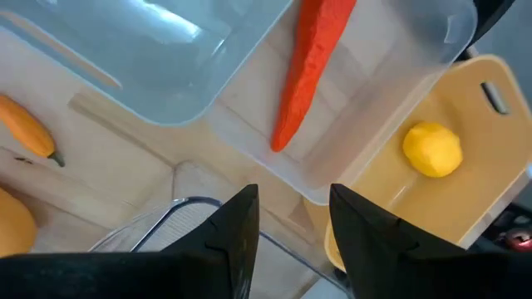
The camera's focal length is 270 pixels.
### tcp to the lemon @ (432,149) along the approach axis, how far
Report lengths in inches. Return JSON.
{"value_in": 6.0}

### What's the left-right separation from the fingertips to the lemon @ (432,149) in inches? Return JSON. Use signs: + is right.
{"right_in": 5.8}

